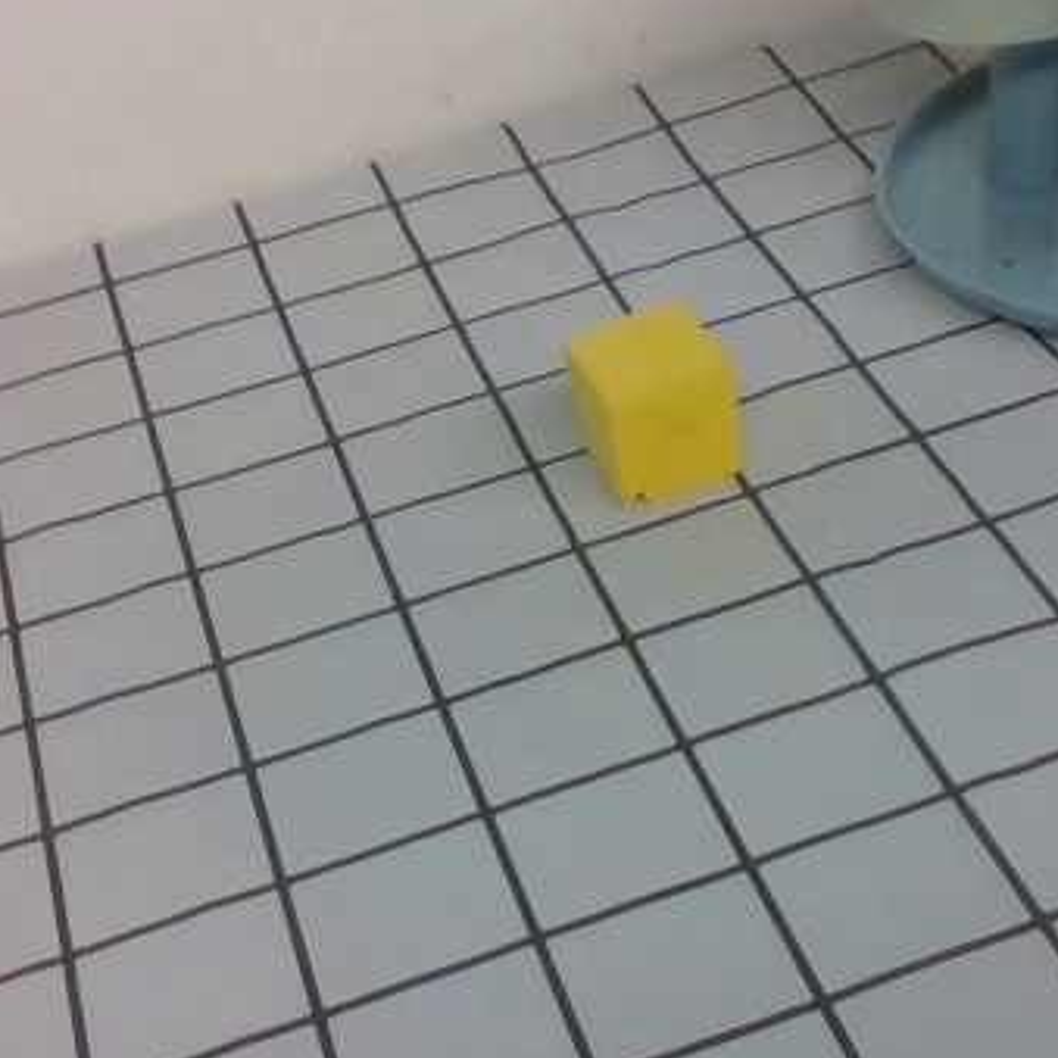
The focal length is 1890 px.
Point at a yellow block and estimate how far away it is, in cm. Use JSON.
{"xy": [653, 376], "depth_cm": 47.7}
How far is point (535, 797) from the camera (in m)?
0.427
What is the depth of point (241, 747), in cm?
45.2
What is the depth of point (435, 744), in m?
0.443
